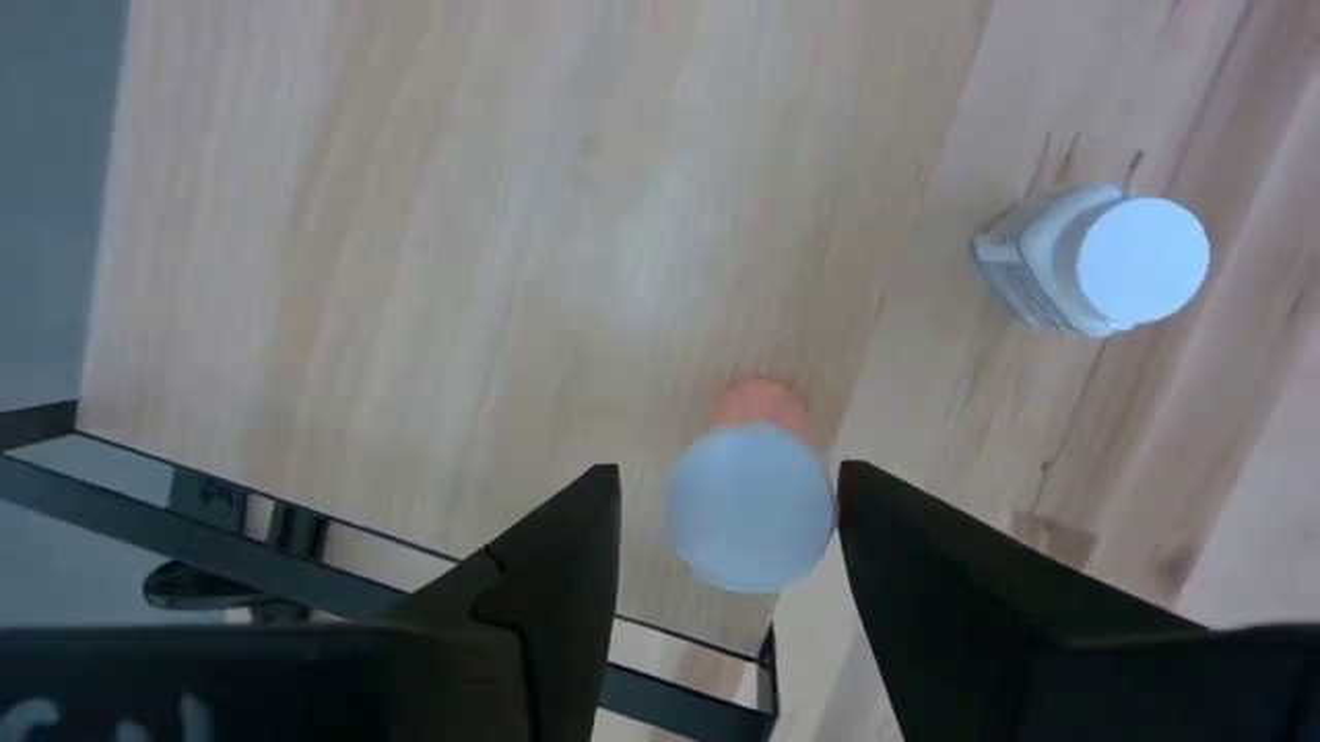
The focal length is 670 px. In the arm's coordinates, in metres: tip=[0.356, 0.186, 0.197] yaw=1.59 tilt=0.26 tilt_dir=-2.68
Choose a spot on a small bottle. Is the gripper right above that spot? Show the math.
Small bottle: at (751, 506)
Where the gripper would land: (728, 494)
Error right in the image ≈ 0.004 m
Error up in the image ≈ 0.001 m
Image right, in the arm's axes = (cos(yaw), sin(yaw)) = (cos(1.59), sin(1.59)) = (-0.019, 1.000)
Image up, in the arm's axes = (-sin(yaw), cos(yaw)) = (-1.000, -0.019)
Move = error right × image right + error up × image up = 0.004 × (-0.019, 1.000) + 0.001 × (-1.000, -0.019) = (-0.001, 0.004) m
Target = tip + move = (0.356, 0.186) + (-0.001, 0.004) = (0.355, 0.190) m
Length of the move = √((-0.001)² + 0.004²) = 0.004 m
Lined up (within 0.02 m)? 0.004 < 0.02, so yes
